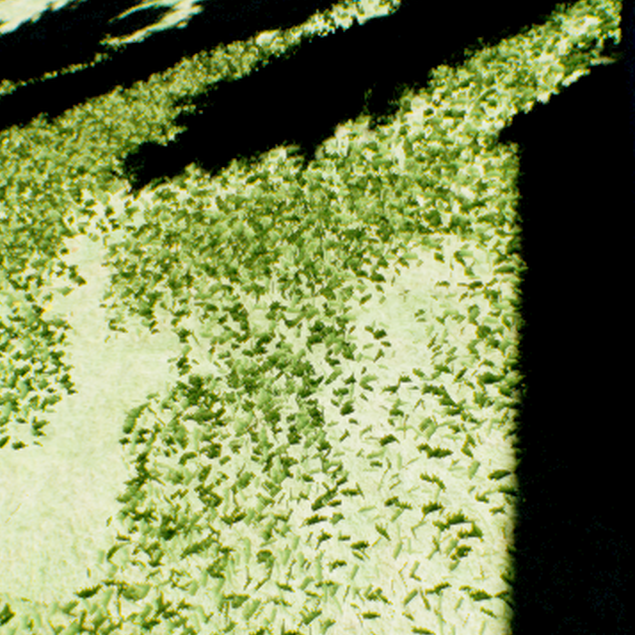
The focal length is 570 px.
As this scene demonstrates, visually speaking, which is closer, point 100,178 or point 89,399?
point 89,399

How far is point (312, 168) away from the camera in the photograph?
6205 millimetres

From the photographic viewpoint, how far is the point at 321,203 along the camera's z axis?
5550 mm

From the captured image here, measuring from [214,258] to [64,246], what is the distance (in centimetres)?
191

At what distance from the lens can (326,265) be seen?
4.82m

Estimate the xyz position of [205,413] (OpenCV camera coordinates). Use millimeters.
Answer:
(-791, 692, 3959)

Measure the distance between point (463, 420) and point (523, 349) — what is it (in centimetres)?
65

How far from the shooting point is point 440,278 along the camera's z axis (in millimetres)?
4425

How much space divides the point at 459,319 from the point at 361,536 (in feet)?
5.60

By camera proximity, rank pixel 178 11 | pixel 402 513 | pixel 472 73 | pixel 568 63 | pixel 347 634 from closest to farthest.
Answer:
pixel 347 634 < pixel 402 513 < pixel 568 63 < pixel 472 73 < pixel 178 11

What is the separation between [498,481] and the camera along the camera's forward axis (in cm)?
308

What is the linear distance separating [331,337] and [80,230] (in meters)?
3.58

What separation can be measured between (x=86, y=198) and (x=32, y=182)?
3.50ft

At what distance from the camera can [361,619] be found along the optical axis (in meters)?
2.79

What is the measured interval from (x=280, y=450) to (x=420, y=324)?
4.55ft

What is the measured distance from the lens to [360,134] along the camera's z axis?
21.1 ft

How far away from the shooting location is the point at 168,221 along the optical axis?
6.16 m

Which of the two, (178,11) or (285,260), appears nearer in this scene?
(285,260)

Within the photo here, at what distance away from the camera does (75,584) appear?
11.1ft

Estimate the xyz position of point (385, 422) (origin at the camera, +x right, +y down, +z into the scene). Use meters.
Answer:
(0.43, 0.69, 3.61)

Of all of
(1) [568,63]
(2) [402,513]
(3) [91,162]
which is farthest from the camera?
(3) [91,162]

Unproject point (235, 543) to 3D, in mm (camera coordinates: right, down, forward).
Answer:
(-493, 1364, 3274)

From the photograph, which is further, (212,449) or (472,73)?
(472,73)
